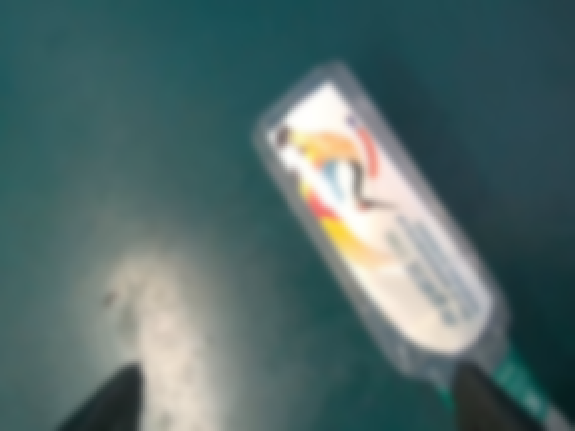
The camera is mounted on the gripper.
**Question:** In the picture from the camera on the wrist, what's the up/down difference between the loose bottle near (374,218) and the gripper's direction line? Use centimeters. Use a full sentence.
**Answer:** Measured in the wrist cam image, the loose bottle near (374,218)'s vertical distance from the end effector's aim line is 1.8 cm up.

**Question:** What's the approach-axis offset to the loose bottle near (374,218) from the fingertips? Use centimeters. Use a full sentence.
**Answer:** Depth-wise, along the approach, the loose bottle near (374,218) lies in front of the fingers by 5.6 cm.

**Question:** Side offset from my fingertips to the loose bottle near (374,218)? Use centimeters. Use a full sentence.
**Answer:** With respect to the gripper tips, the lateral displacement of the loose bottle near (374,218) is 3.6 cm right.

